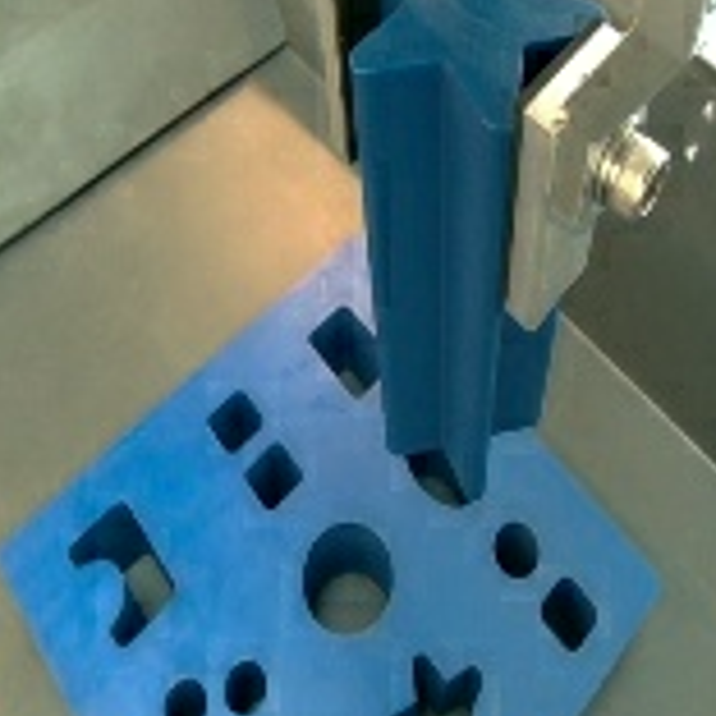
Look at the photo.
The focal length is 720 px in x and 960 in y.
closer to camera (the peg at (452, 195) vs the point at (277, 218)): the peg at (452, 195)
